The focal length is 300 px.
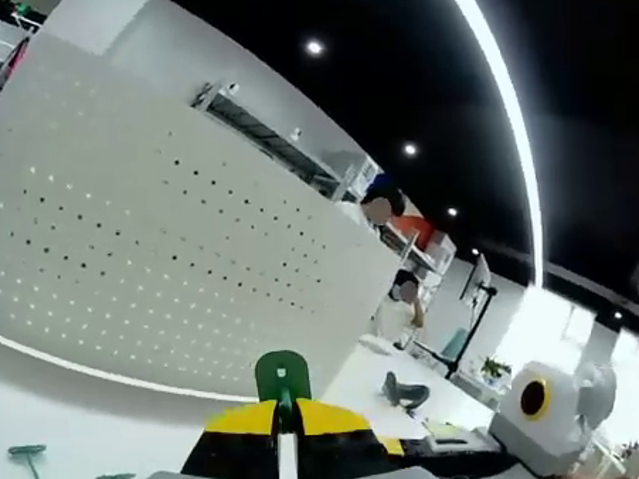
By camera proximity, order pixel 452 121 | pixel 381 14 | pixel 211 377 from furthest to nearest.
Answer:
pixel 452 121, pixel 381 14, pixel 211 377

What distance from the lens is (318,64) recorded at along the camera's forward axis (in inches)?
111.14

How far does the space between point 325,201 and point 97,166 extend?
31.6 cm

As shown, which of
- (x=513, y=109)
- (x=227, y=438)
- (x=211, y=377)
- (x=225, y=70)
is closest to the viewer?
(x=227, y=438)

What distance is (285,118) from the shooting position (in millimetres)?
2981

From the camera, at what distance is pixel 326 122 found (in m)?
3.331

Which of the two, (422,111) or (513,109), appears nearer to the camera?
(513,109)

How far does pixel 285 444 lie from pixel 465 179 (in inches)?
159.16

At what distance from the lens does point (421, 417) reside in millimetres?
823

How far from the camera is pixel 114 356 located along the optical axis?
0.306 meters

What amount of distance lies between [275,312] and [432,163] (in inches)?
151.18

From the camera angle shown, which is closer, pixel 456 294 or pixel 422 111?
pixel 422 111

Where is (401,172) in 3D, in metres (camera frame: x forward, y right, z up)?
(4.288, 1.236, 1.004)

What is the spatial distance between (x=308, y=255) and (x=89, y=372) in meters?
0.369

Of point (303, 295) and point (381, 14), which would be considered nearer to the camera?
point (303, 295)

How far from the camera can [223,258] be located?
374 mm

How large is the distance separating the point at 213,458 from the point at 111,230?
0.305 meters

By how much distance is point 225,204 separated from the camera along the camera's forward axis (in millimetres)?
356

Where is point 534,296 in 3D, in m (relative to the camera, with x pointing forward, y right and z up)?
(4.673, 4.262, -0.999)

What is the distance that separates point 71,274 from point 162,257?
117mm

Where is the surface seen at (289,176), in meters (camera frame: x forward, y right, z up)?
(0.401, -0.039, 0.086)

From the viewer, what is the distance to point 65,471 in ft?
0.437

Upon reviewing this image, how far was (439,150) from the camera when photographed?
11.220ft
